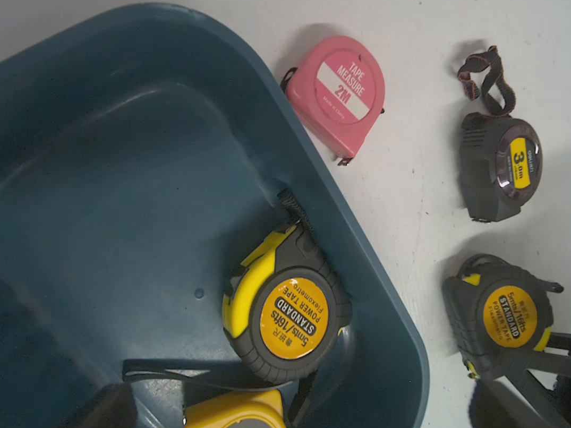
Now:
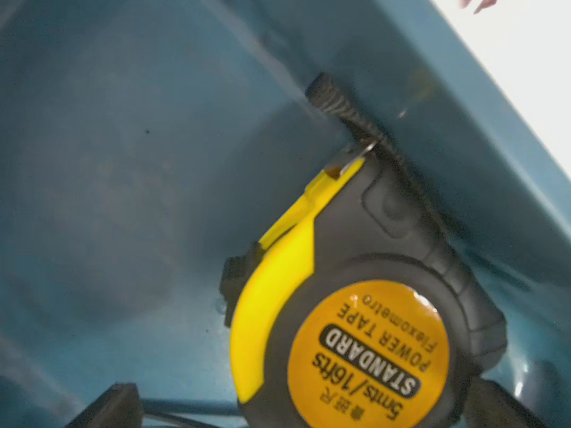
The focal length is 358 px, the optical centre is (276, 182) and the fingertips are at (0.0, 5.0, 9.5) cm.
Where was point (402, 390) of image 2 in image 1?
[308, 331]
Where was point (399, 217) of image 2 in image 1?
[309, 251]
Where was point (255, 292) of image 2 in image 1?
[247, 281]
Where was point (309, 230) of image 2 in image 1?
[273, 254]
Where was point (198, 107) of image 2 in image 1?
[212, 189]
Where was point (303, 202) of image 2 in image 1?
[264, 245]
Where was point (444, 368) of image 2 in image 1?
[326, 321]
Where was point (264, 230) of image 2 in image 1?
[242, 259]
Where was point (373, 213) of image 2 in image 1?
[299, 248]
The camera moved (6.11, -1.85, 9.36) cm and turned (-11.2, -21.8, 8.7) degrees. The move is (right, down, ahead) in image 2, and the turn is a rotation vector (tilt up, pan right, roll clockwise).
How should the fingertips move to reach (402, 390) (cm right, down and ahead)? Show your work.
In image 1: (308, 331)
Lens distortion: small
Without the rotation = (308, 331) rotated by (11.2, 21.8, -8.7) degrees = (470, 249)
Disparity in y = 249 − 390 = -141 px
Pixels from centre = 249 − 182 = 67 px
Depth = (focal length × move down − pixels from centre × move ahead) / disparity = (358 × (-1.85) − 67 × 9.36) / (-141) = (-662.3 − 627.12) / (-141) = -1289.42 / (-141) = 9.1 cm
Right of the camera ≈ 3.2 cm
Down from the camera ≈ 4.9 cm
From the fingertips = (right, down, depth) − fingertips = (3.2, 4.9, 9.1) − (0.0, 5.0, 9.5) = (3.2, -0.1, -0.4) cm
Would the fingertips close on that exact spot? maybe
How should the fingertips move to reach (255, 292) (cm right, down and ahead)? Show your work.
In image 1: (247, 281)
Lens distortion: small
Without the rotation = (247, 281) rotated by (11.2, 21.8, -8.7) degrees = (396, 204)
Disparity in x = 396 − 255 = 141 px
Pixels from centre = 396 − 276 = 120 px
Depth = (focal length × move right − pixels from centre × move ahead) / disparity = (358 × 6.11 − 120 × 9.36) / 141 = (2187.38 − 1123.2) / 141 = 1064.18 / 141 = 7.5 cm
Right of the camera = (x − centre x) × depth / focal length = (255 − 276) × 7.5 / 358 = -0.4 cm
Down from the camera = (y − centre y) × depth / focal length = (292 − 182) × 7.5 / 358 = 2.3 cm
From the fingertips = (right, down, depth) − fingertips = (-0.4, 2.3, 7.5) − (0.0, 5.0, 9.5) = (-0.4, -2.7, -2.0) cm
Would the fingertips close on that exact spot? no
